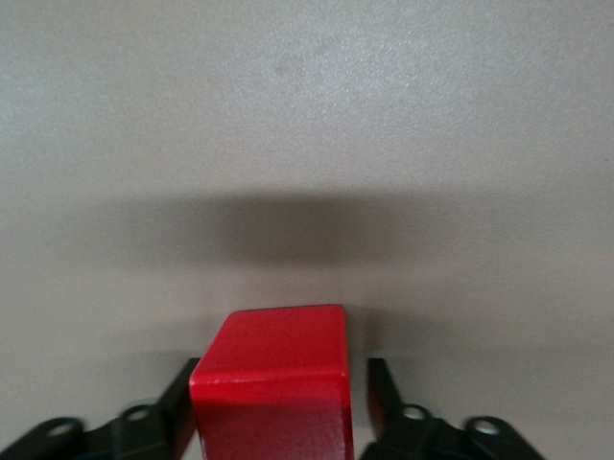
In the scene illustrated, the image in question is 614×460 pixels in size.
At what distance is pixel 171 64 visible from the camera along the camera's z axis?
0.133 meters

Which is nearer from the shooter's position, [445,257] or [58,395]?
[445,257]

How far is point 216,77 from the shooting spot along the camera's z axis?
0.439 feet

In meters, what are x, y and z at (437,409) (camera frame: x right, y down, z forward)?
(0.055, 0.076, 0.160)

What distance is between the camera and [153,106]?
137 mm

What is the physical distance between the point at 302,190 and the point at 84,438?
0.104 meters

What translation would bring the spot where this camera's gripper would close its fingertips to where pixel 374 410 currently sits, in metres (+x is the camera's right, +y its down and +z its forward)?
(0.034, 0.002, -0.030)

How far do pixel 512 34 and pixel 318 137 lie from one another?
0.074 metres

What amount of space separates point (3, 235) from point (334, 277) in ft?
0.452

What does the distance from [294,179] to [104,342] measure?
0.110 m

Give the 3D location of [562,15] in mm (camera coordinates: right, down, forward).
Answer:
(84, -73, 123)

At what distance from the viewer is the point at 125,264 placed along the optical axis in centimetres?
15.3

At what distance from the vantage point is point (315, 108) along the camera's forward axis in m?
0.134

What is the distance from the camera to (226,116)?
137 millimetres

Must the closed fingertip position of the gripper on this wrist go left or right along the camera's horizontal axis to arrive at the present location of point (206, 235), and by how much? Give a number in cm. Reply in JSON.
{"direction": "left", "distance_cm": 3.1}

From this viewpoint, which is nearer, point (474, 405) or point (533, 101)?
point (533, 101)

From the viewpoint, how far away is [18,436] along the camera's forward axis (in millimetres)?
176

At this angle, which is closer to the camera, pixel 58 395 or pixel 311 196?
pixel 311 196

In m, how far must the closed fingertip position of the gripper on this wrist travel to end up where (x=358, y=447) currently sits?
0.047

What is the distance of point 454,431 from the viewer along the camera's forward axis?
0.362ft

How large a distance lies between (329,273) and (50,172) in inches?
4.62

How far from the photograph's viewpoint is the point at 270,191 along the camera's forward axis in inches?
5.60

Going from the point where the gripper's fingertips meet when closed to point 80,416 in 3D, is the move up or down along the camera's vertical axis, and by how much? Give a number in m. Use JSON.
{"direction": "down", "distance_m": 0.023}

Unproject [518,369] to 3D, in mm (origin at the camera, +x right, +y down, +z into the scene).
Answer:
(87, 56, 153)

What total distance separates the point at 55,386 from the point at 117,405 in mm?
30
